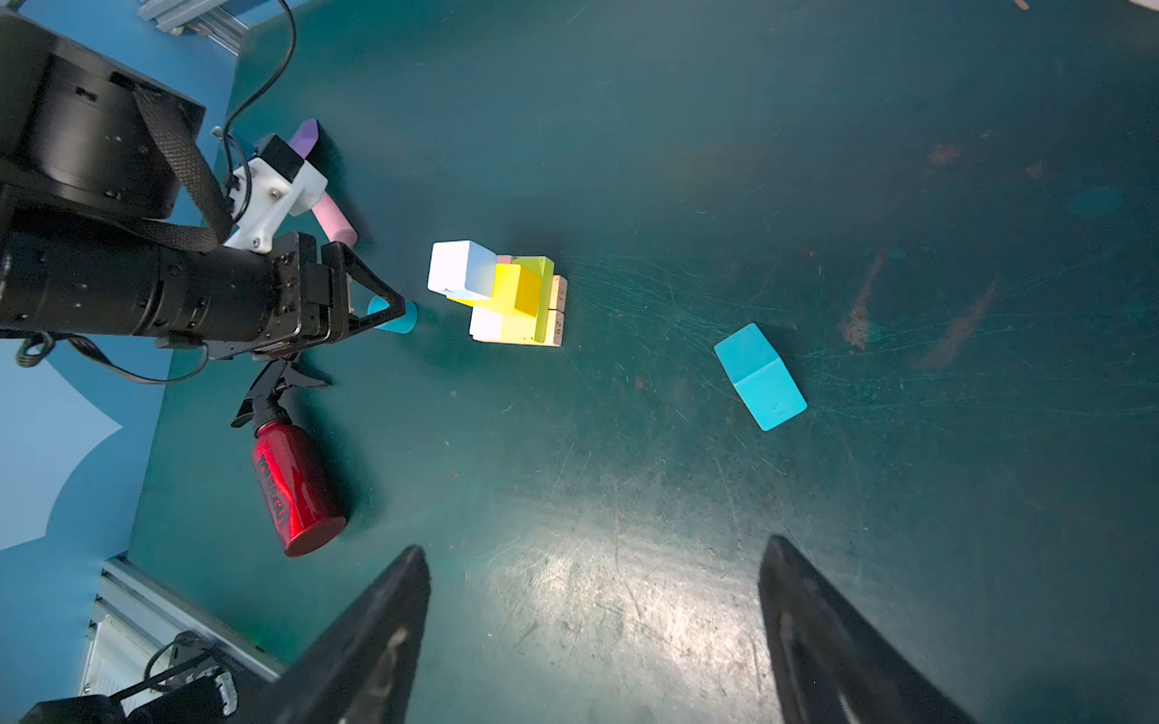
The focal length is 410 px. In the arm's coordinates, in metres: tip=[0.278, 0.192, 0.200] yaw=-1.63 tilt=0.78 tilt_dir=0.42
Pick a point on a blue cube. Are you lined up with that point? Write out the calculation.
Blue cube: at (754, 365)
Spot straight below the gripper: (699, 472)
Error right in the picture ≈ 0.038 m
Error up in the picture ≈ 0.060 m
Picture right, in the arm's axes = (cos(yaw), sin(yaw)) = (cos(-1.63), sin(-1.63)) = (-0.059, -0.998)
Picture up, in the arm's axes = (-sin(yaw), cos(yaw)) = (0.998, -0.059)
Move = error right × picture right + error up × picture up = 0.038 × (-0.059, -0.998) + 0.060 × (0.998, -0.059) = (0.058, -0.041) m
New position = tip + move = (0.278, 0.192) + (0.058, -0.041) = (0.336, 0.151) m
Length of the move = √(0.058² + (-0.041)²) = 0.071 m
Lined up (within 0.02 m)? 0.071 ≥ 0.02, so no
